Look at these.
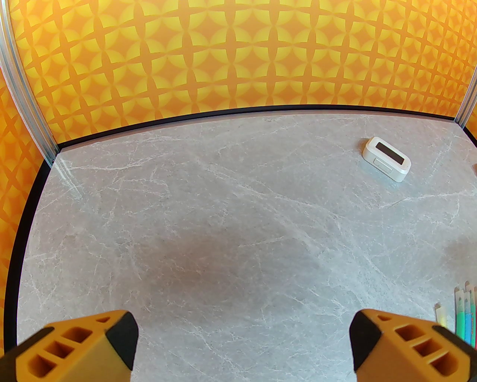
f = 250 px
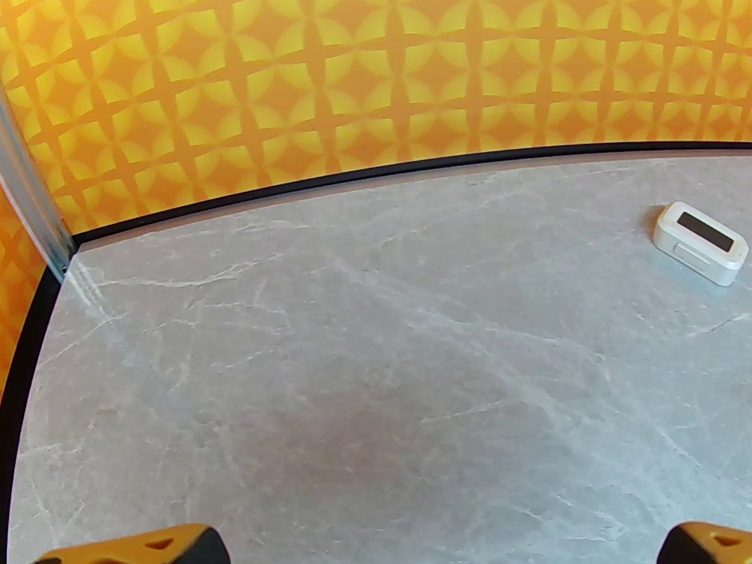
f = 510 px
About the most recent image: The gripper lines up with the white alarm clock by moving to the right.
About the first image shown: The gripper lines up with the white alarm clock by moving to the right.
